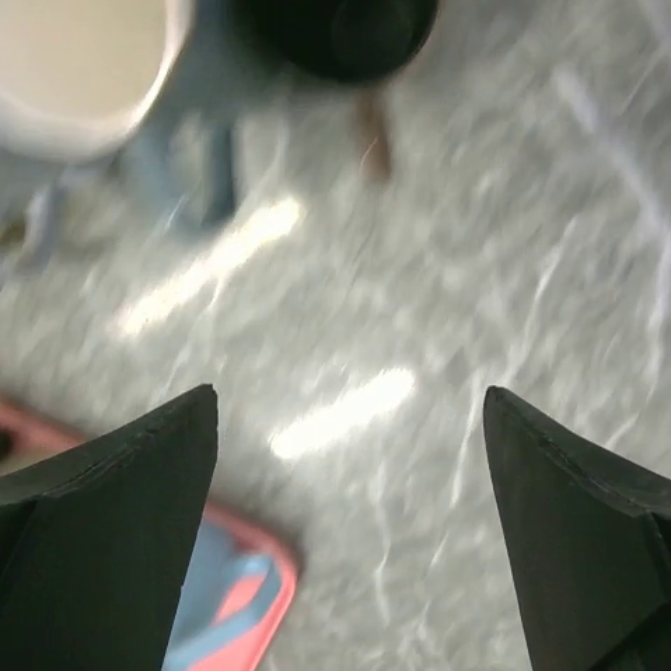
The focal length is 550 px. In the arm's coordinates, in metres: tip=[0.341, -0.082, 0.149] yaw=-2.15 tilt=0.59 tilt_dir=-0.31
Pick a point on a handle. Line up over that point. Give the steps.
Handle: pixel (220, 632)
Spot straight below the gripper: (410, 287)
Error right in the image ≈ -0.088 m
Error up in the image ≈ -0.170 m
Image right, in the arm's axes = (cos(yaw), sin(yaw)) = (cos(-2.15), sin(-2.15)) = (-0.547, -0.837)
Image up, in the arm's axes = (-sin(yaw), cos(yaw)) = (0.837, -0.547)
Move = error right × image right + error up × image up = -0.088 × (-0.547, -0.837) + (-0.170) × (0.837, -0.547) = (-0.094, 0.167) m
Goal = tip + move = (0.341, -0.082) + (-0.094, 0.167) = (0.247, 0.085) m
Length of the move = √((-0.094)² + 0.167²) = 0.192 m
Lined up to begin with (within 0.02 m)? 0.192 ≥ 0.02, so no
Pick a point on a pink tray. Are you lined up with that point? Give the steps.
Pink tray: pixel (37, 436)
Spot straight below the gripper: (410, 287)
Error right in the image ≈ -0.230 m
Error up in the image ≈ -0.099 m
Image right, in the arm's axes = (cos(yaw), sin(yaw)) = (cos(-2.15), sin(-2.15)) = (-0.547, -0.837)
Image up, in the arm's axes = (-sin(yaw), cos(yaw)) = (0.837, -0.547)
Move = error right × image right + error up × image up = -0.230 × (-0.547, -0.837) + (-0.099) × (0.837, -0.547) = (0.043, 0.247) m
Goal = tip + move = (0.341, -0.082) + (0.043, 0.247) = (0.384, 0.165) m
Length of the move = √(0.043² + 0.247²) = 0.251 m
Lined up (within 0.02 m)? 0.251 ≥ 0.02, so no
